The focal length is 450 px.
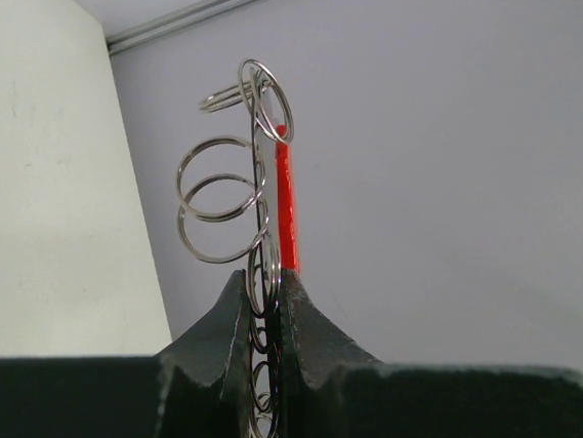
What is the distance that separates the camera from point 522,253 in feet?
2.417

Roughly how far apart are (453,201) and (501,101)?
0.609 ft

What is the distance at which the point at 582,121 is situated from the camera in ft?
2.395

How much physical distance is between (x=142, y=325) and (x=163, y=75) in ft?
1.683

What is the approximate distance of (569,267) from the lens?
0.719 meters

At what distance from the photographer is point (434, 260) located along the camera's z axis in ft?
2.519

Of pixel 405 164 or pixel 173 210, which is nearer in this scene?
pixel 405 164

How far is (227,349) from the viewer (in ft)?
0.262

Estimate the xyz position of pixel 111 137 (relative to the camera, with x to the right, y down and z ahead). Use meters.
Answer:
(-0.302, -0.135, 0.733)

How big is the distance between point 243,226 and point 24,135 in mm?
413

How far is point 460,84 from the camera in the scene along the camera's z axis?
774 millimetres

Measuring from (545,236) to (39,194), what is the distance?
2.453ft

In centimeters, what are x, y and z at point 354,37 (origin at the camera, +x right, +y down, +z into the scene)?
(11.3, -33.2, 81.9)

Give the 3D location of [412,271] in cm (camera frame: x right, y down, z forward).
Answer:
(20.8, 9.0, 77.5)

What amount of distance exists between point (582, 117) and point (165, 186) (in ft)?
2.445

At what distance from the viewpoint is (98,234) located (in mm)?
617

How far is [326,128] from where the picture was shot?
0.820 m

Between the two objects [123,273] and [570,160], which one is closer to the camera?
[123,273]

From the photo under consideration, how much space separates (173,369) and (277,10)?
3.008 ft

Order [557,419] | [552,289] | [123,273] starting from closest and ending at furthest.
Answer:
[557,419], [123,273], [552,289]

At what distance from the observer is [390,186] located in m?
0.791

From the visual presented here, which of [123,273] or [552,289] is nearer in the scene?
[123,273]

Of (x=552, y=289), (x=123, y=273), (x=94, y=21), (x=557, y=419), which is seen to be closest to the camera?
(x=557, y=419)
